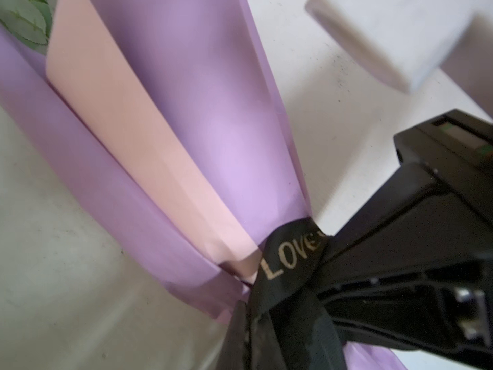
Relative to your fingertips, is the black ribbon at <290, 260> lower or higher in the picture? higher
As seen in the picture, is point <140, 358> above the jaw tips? no
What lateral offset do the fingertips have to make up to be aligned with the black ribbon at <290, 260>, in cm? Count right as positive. 1.7
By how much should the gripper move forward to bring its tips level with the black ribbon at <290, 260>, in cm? 0.9
